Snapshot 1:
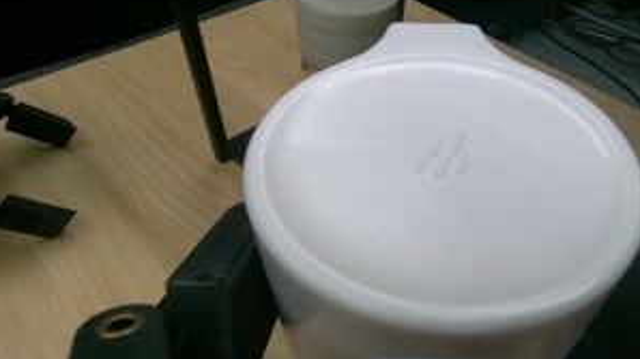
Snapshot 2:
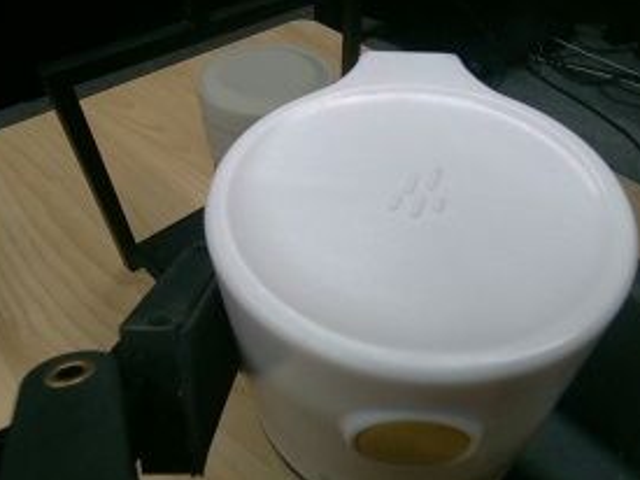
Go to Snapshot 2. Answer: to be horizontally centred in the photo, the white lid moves left.
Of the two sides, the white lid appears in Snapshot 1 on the right.
